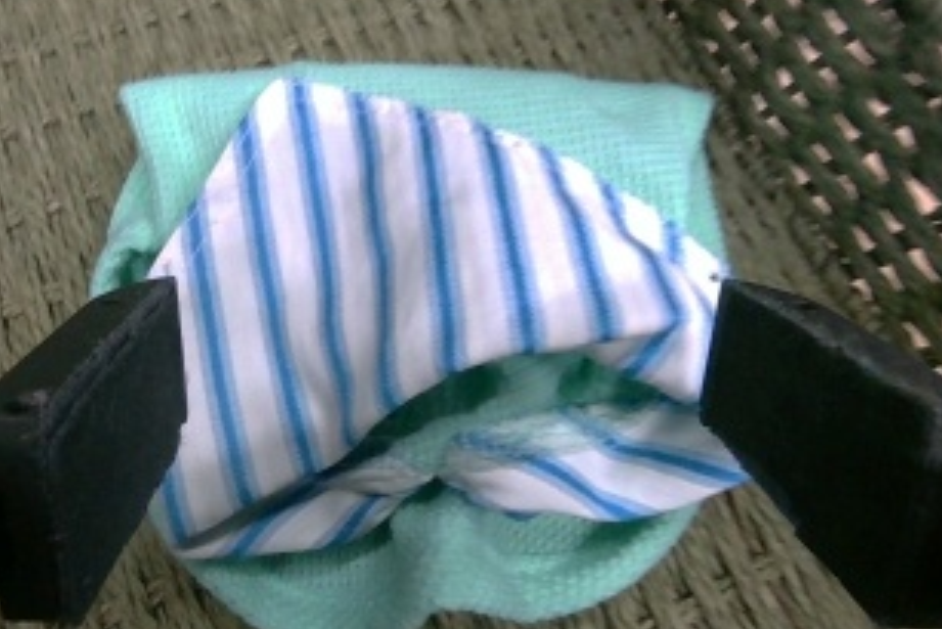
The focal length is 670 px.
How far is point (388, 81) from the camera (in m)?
0.157
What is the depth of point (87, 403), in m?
0.069
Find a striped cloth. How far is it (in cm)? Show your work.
Location: (397, 250)
Endpoints: (409, 106), (445, 481)
Size in the image = √((445 − 409)² + (481 − 106)²) = 377 px
True size ≈ 7.7 cm
Depth = focal length × true size ÷ size in the image = 670 × 7.7 ÷ 377 = 13.7 cm
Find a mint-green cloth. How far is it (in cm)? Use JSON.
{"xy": [461, 556], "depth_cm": 13.5}
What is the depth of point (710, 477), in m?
0.130
